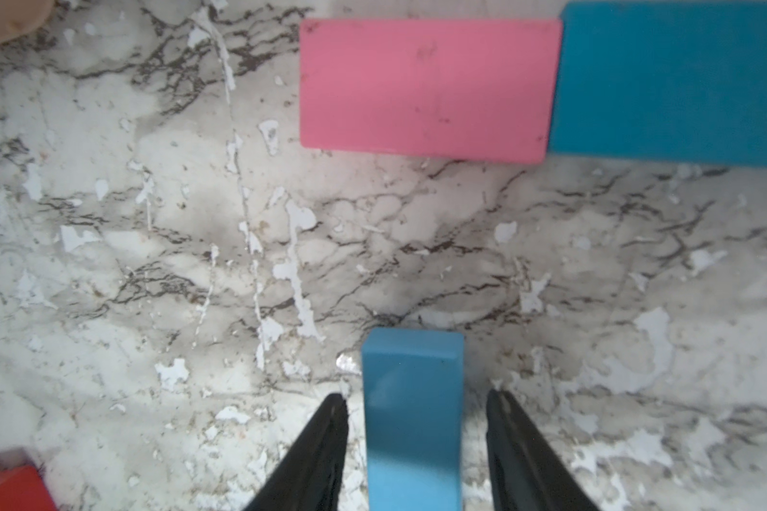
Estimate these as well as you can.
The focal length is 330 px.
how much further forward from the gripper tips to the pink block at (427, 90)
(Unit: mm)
19 mm
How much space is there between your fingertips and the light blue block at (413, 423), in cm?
0.4 cm
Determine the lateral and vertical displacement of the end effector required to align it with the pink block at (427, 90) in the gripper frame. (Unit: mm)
right by 4 mm, then up by 81 mm
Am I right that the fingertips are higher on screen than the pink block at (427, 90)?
no
